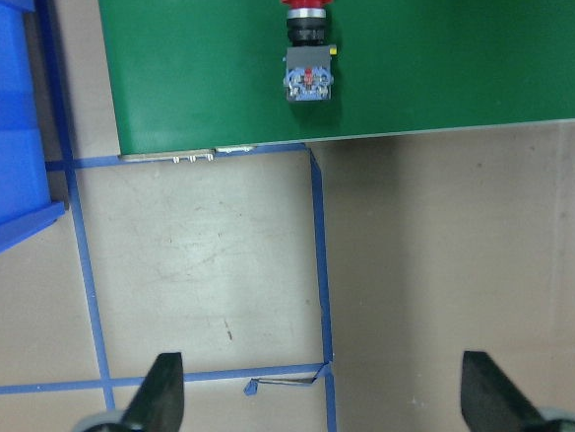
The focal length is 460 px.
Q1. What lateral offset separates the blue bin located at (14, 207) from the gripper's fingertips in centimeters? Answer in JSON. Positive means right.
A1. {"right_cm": -25.0}

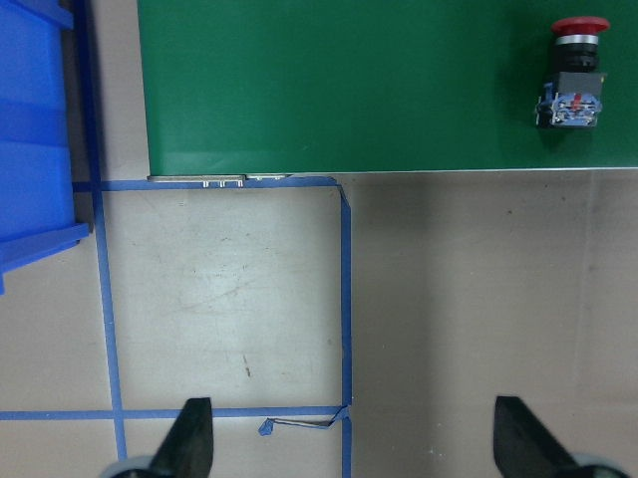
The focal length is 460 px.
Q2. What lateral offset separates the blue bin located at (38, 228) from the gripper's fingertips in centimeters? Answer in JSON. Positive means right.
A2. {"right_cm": -25.1}

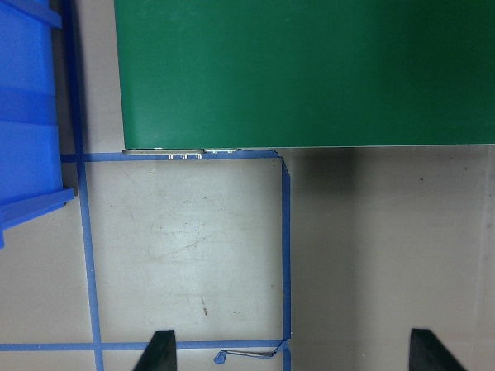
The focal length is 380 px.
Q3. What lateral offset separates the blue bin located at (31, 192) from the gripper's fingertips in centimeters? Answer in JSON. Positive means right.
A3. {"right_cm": -25.2}

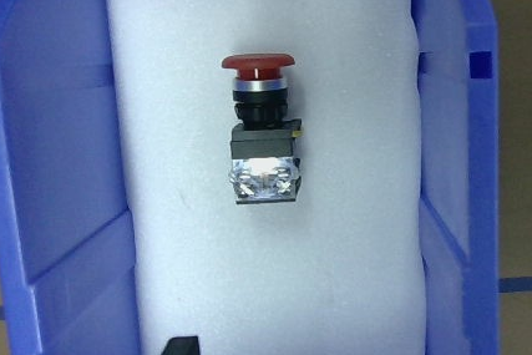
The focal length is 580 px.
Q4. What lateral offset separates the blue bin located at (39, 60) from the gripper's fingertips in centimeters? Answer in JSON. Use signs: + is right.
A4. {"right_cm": -14.2}

